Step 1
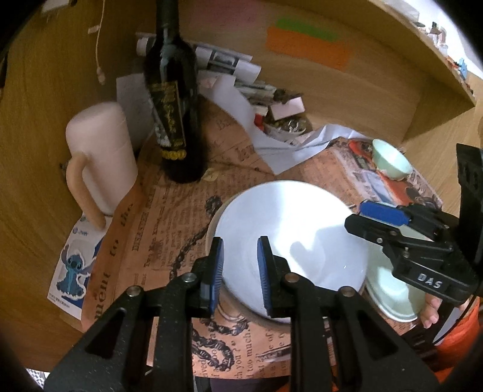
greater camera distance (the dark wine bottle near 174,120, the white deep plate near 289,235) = The dark wine bottle.
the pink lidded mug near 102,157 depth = 15.9 centimetres.
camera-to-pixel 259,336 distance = 13.9 centimetres.
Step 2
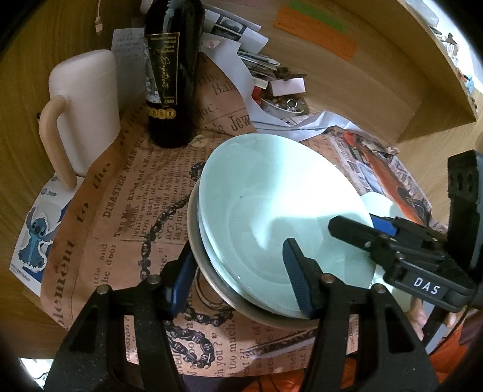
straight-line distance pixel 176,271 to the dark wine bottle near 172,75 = 19.8 centimetres.
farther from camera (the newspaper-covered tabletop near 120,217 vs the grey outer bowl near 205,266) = The newspaper-covered tabletop.
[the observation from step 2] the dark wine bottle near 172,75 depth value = 16.8 centimetres.
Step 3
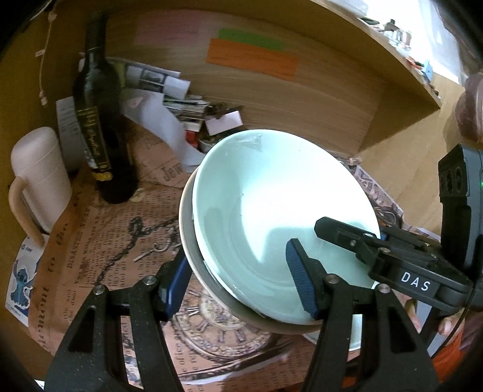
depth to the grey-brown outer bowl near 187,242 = 9.0 centimetres.
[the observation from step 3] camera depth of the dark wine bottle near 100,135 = 17.7 centimetres.
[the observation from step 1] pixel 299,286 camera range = 6.7 centimetres.
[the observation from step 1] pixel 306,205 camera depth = 17.9 centimetres.
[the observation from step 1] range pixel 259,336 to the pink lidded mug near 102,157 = 24.7 centimetres.
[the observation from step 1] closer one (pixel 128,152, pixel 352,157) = Pixel 128,152.
